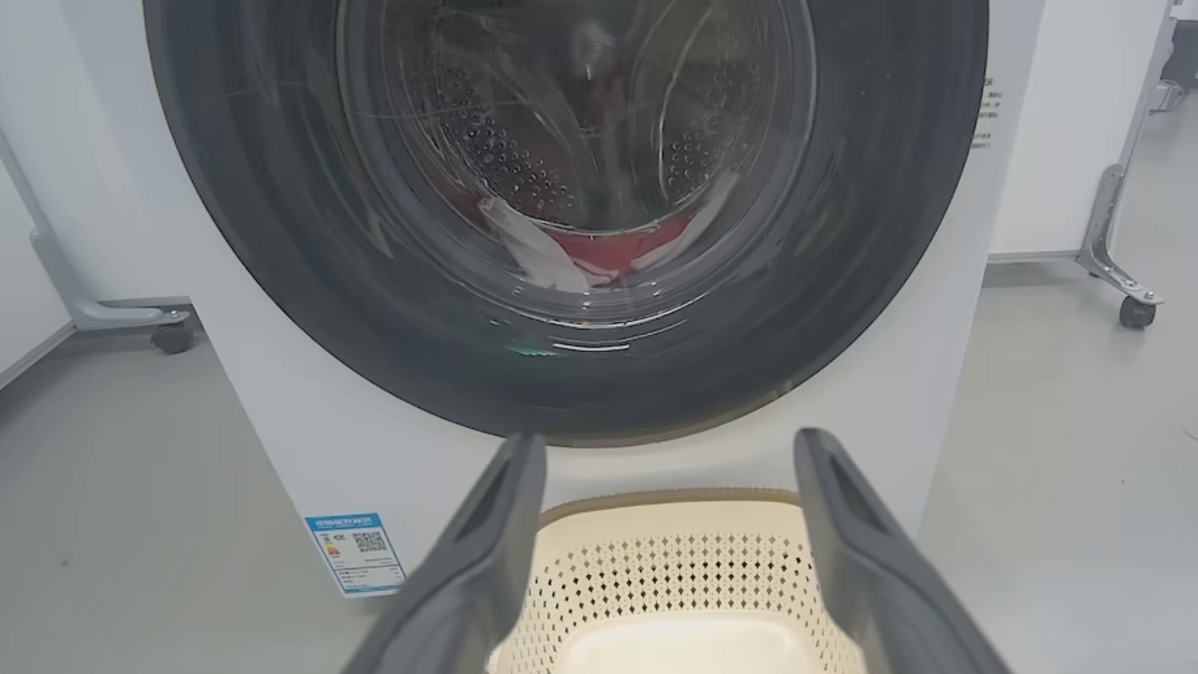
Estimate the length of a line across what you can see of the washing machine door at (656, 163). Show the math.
Physical size ≈ 41.3 cm
Edges: (184, 163), (964, 163)
Apparent size = 964 − 184 = 780 px
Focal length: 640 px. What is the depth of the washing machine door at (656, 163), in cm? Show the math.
Depth = focal length × physical size ÷ apparent size = 640 × 41.3 ÷ 780 = 33.9 cm
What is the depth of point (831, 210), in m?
0.383
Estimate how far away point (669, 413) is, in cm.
42.4
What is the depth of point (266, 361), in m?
0.417
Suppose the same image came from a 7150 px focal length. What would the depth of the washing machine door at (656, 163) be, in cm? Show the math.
Depth = focal length × physical size ÷ apparent size = 7150 × 41.3 ÷ 780 = 378.6 cm
